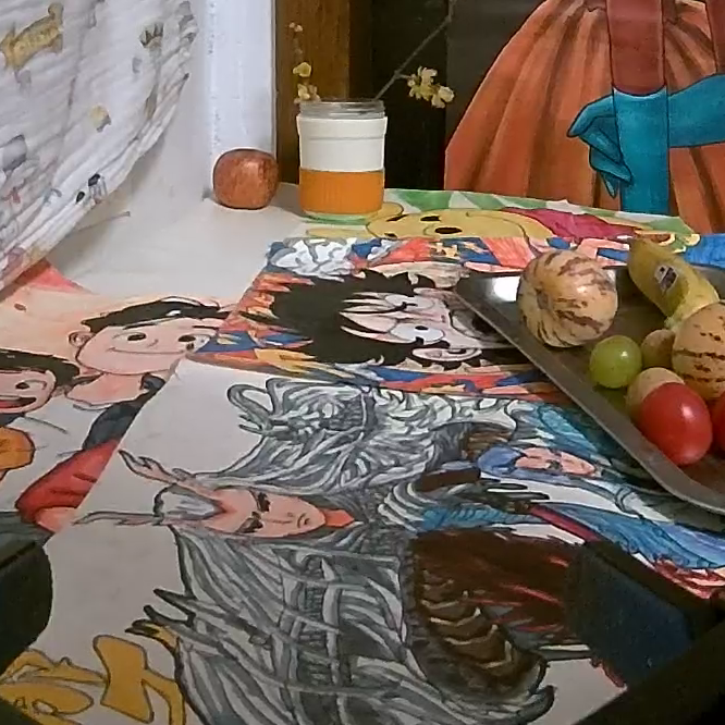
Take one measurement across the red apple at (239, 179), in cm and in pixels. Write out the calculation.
True size ≈ 6.6 cm
Opposite edges: (211, 179), (279, 179)
Size in the image = 279 − 211 = 68 px
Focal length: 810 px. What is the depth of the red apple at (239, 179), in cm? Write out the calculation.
Distance from the camera = focal length × true size ÷ size in the image = 810 × 6.6 ÷ 68 = 78.6 cm
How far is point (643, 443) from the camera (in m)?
0.279
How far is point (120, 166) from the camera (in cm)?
54.1
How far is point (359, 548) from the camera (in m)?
0.235
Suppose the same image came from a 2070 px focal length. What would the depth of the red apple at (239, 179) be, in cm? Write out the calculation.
Distance from the camera = focal length × true size ÷ size in the image = 2070 × 6.6 ÷ 68 = 200.9 cm
